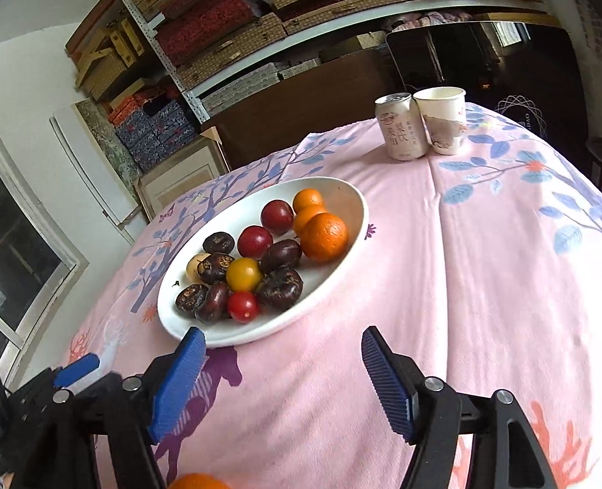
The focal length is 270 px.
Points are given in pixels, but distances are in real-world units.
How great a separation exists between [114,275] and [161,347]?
1.168ft

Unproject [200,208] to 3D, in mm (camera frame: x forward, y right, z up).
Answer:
(547, -216, 80)

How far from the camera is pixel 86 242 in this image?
1087mm

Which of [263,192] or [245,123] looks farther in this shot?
[245,123]

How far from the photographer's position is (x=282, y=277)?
226 mm

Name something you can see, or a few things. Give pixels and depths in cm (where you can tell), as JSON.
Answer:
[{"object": "plate", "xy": [351, 226]}, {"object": "paper cup", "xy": [443, 118], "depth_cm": 27.8}, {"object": "can", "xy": [400, 126], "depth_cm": 31.8}]

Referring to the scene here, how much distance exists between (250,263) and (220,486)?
0.629 ft

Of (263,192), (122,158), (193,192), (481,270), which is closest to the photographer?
(481,270)

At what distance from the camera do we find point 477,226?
0.671ft

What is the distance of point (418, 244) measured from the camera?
0.227 meters

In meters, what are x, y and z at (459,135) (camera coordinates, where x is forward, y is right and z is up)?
(0.289, 0.211, 0.146)

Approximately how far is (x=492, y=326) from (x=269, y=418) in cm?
16.9

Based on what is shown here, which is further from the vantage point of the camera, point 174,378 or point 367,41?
point 367,41

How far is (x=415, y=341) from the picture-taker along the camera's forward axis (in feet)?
0.533

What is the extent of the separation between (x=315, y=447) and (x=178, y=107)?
4.943 ft

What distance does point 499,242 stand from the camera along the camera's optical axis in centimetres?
17.9

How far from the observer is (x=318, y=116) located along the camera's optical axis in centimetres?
105.3

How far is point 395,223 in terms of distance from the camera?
262 mm
